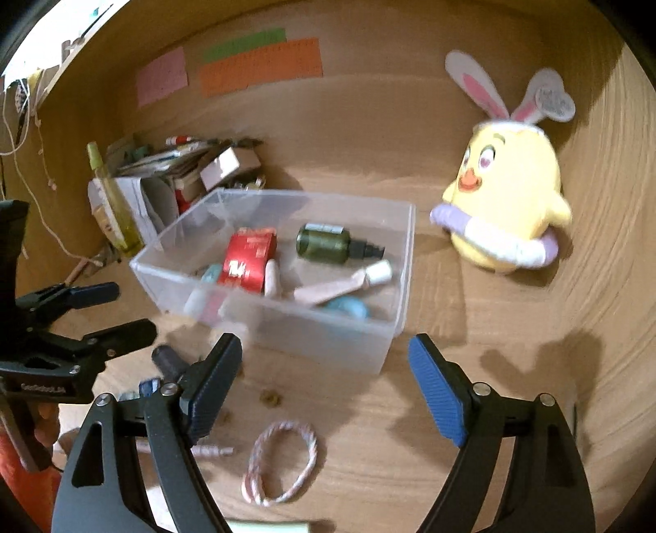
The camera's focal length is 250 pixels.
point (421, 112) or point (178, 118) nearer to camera point (421, 112)
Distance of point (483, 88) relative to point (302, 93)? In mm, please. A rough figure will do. 248 millimeters
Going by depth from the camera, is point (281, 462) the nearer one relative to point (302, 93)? yep
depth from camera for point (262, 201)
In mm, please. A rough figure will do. 300 millimeters
